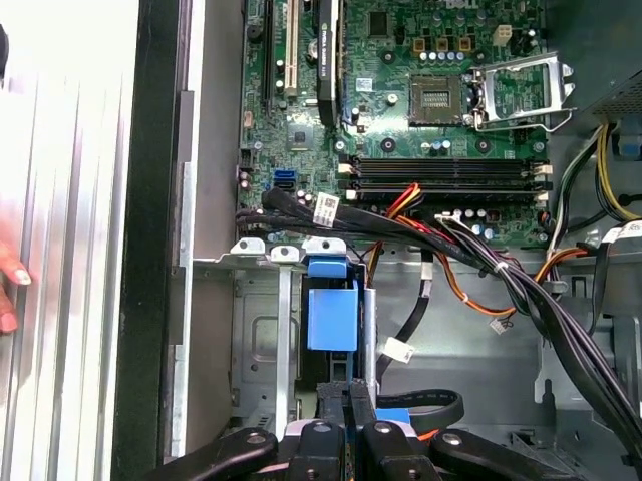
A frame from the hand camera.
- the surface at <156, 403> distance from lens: 15.5cm
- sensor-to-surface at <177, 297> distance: 16.4cm
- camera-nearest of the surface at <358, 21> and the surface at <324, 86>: The surface at <324, 86>
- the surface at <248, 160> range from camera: 31.8cm
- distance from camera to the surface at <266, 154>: 32.2cm
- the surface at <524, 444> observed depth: 28.8cm
